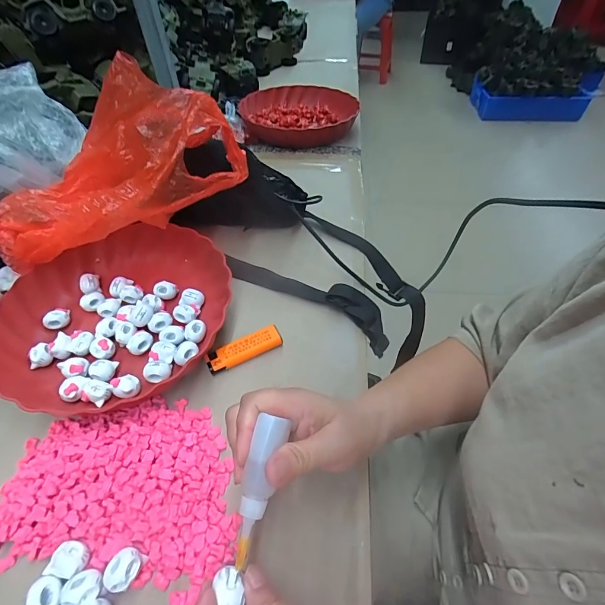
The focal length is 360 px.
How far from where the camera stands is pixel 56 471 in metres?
0.28

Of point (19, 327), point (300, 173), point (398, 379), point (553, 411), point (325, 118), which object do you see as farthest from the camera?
point (325, 118)

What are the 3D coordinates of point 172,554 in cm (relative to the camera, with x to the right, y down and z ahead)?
(-9.3, 18.0, 25.3)

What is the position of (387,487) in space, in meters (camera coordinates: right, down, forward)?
(0.093, 0.204, 0.397)

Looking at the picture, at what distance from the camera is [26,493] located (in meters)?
0.28

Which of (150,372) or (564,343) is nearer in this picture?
(564,343)

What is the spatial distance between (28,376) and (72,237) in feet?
0.49

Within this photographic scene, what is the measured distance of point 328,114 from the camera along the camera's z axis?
78.7 centimetres

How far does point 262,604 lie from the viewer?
21.3 cm

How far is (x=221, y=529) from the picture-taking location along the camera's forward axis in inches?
10.54

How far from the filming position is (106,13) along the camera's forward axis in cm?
69.8

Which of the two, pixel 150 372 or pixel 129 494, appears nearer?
pixel 129 494

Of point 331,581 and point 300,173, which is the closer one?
point 331,581

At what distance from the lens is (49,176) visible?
469 mm

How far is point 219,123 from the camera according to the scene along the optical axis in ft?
1.24

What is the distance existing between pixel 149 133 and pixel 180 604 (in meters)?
0.41

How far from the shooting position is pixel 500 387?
0.857ft

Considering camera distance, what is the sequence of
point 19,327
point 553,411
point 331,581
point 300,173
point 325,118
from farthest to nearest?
point 325,118, point 300,173, point 19,327, point 331,581, point 553,411

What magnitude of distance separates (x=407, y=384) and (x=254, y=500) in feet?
0.55

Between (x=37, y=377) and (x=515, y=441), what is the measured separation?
1.398 ft

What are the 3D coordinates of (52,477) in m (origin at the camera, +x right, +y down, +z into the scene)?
(-0.198, 0.138, 0.277)

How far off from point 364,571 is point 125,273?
410 millimetres

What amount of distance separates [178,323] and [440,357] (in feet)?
0.91
